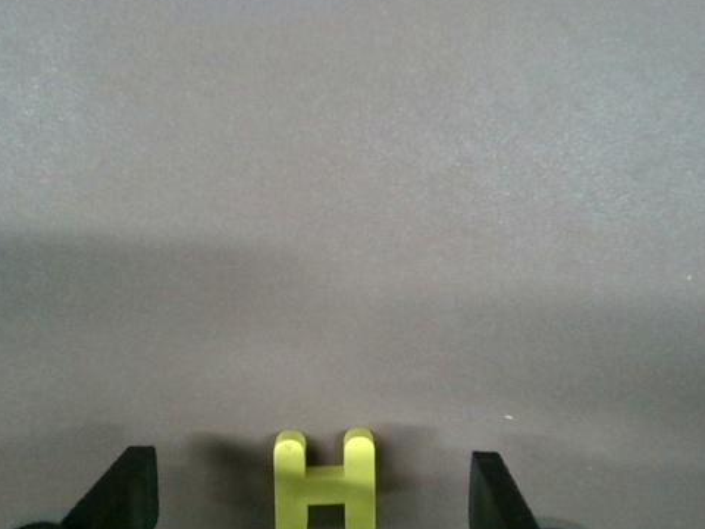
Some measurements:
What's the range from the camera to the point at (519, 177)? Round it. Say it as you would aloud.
Seventeen centimetres.
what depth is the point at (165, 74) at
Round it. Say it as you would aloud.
Sixteen centimetres.
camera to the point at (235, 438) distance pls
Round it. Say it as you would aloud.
Seventeen centimetres.
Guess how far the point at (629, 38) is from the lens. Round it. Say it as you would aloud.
Seventeen centimetres.
